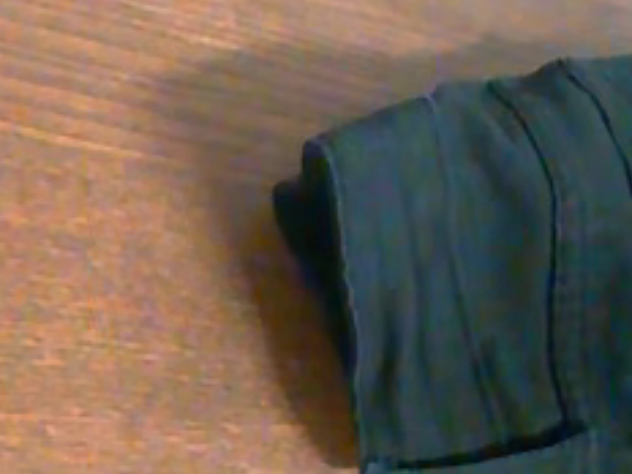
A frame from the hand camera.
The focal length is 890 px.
<question>Give me the depth of the surface at <156, 80>. Report lengths in cm. Round it.</question>
<answer>About 26cm</answer>
<question>Report the depth value at the waistband at <535, 276>. Report lengths in cm. Round it.</question>
<answer>About 27cm</answer>
<question>Would the surface at <230, 25> be farther from the viewpoint than the surface at <194, 287>? Reply YES or NO.</question>
<answer>YES</answer>
<question>Please tell me the depth of the surface at <64, 137> as seen from the camera. Report lengths in cm. Round it.</question>
<answer>About 24cm</answer>
<question>Along the viewing direction, how far away is the surface at <401, 325>? Report lengths in cm. Round it.</question>
<answer>About 25cm</answer>
<question>Is the surface at <126, 377> or the surface at <350, 44> the nearer one?</question>
<answer>The surface at <126, 377></answer>
